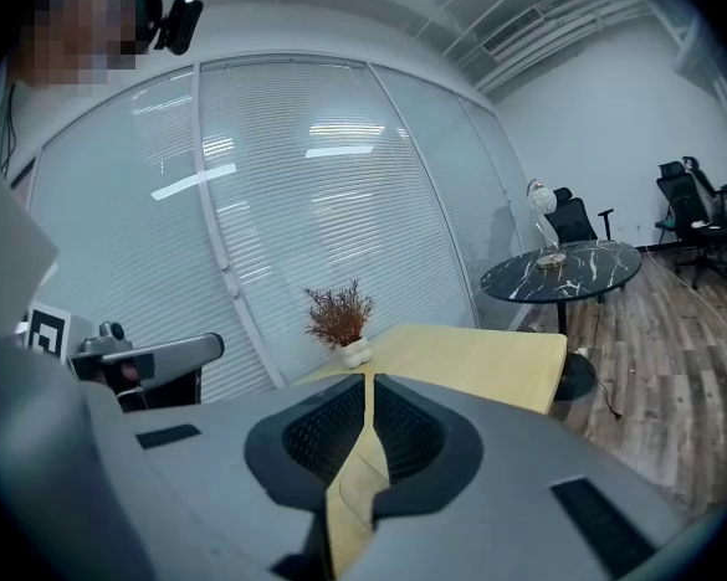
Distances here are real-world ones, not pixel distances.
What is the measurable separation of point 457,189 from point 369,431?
4.420ft

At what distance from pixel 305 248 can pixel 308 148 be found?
471mm

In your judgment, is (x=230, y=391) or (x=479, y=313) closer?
(x=230, y=391)

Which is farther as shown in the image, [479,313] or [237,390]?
[479,313]

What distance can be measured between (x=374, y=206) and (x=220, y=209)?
0.634m

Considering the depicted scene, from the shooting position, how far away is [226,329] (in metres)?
0.561

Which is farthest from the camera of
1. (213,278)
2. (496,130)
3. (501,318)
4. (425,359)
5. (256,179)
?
(496,130)

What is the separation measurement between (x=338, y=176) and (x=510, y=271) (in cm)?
97.8

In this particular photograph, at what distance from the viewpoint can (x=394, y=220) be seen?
0.851 m

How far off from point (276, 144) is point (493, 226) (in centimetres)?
152.2

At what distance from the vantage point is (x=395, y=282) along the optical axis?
842 mm

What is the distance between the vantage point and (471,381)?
0.330m

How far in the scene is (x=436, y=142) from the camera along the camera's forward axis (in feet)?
3.322

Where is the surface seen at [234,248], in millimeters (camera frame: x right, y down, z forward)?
(-454, -143, 573)

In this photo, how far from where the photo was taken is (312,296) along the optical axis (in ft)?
1.880

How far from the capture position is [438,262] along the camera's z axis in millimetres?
960

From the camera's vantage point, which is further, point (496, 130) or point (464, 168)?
point (496, 130)

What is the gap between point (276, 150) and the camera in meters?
0.628

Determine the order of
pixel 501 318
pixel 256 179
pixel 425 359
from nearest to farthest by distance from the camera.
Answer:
pixel 425 359
pixel 256 179
pixel 501 318

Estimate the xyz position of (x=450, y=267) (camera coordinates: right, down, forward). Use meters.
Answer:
(0.497, -0.130, 1.003)

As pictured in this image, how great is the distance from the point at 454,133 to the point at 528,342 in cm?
161.1

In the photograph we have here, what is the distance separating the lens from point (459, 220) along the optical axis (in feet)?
3.402

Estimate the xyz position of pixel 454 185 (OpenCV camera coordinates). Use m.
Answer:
(0.593, -0.684, 1.046)
